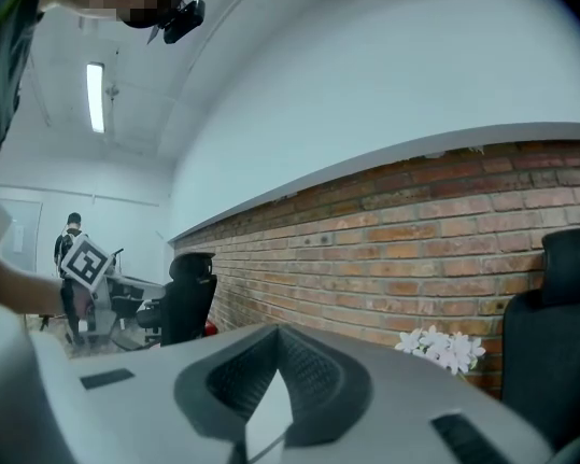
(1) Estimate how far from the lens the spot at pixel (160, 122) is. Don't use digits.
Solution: One hundred ninety-six centimetres
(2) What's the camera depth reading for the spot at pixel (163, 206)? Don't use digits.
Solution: Two hundred sixty-four centimetres
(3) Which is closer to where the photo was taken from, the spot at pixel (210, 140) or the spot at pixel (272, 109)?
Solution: The spot at pixel (272, 109)
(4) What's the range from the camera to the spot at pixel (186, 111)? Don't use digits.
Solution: One hundred eighty-one centimetres
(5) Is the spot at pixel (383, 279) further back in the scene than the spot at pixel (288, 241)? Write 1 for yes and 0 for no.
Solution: 0
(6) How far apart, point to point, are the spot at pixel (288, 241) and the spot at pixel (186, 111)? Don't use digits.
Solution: Two hundred fifty-six centimetres
